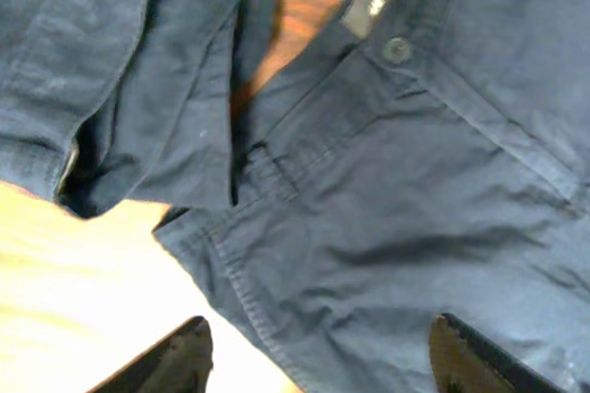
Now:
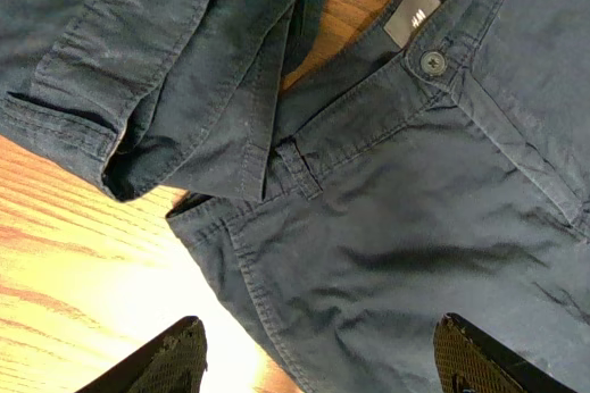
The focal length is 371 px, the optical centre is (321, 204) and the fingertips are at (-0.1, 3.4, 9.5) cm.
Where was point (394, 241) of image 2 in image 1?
[378, 235]
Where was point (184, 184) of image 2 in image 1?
[157, 198]
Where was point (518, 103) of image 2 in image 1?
[493, 80]
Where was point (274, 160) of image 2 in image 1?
[246, 166]
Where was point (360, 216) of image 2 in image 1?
[340, 213]
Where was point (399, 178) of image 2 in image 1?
[376, 171]
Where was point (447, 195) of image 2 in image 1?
[428, 183]
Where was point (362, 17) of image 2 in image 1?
[319, 14]
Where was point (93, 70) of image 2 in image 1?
[41, 99]
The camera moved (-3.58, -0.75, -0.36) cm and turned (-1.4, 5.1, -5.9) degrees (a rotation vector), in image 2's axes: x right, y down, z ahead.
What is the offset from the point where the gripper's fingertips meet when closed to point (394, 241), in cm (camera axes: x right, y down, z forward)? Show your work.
In image 1: (378, 235)
Lens distortion: small
Without the rotation = (378, 235) rotated by (1.4, -5.1, 5.9) degrees = (342, 230)
Disparity in x = 342 - 394 = -52 px
Pixels from centre = 342 - 321 = 21 px
Depth = (focal length · move right - pixels from centre · move ahead) / disparity = (371 · (-3.58) - 21 · (-0.36)) / (-52) = (-1328.18 - (-7.56)) / (-52) = -1320.62 / (-52) = 25.4 cm
Right of the camera = (x - centre x) · depth / focal length = (394 - 321) · 25.4 / 371 = 5.0 cm
Down from the camera = (y - centre y) · depth / focal length = (241 - 204) · 25.4 / 371 = 2.5 cm
Offset = (right, down, depth) - fingertips = (5.0, 2.5, 25.4) - (-0.1, 3.4, 9.5) = (5.1, -0.9, 15.9) cm
Between the fingers? no
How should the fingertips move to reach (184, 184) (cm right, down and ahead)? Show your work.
In image 1: (157, 198)
Lens distortion: small
Without the rotation = (157, 198) rotated by (1.4, -5.1, 5.9) degrees = (118, 169)
Disparity in x = 118 - 184 = -66 px
Pixels from centre = 118 - 321 = -203 px
Depth = (focal length · move right - pixels from centre · move ahead) / disparity = (371 · (-3.58) - (-203) · (-0.36)) / (-66) = (-1328.18 - 73.08) / (-66) = -1401.26 / (-66) = 21.2 cm
Right of the camera = (x - centre x) · depth / focal length = (184 - 321) · 21.2 / 371 = -7.8 cm
Down from the camera = (y - centre y) · depth / focal length = (184 - 204) · 21.2 / 371 = -1.1 cm
Offset = (right, down, depth) - fingertips = (-7.8, -1.1, 21.2) - (-0.1, 3.4, 9.5) = (-7.7, -4.5, 11.7) cm
Between the fingers? no
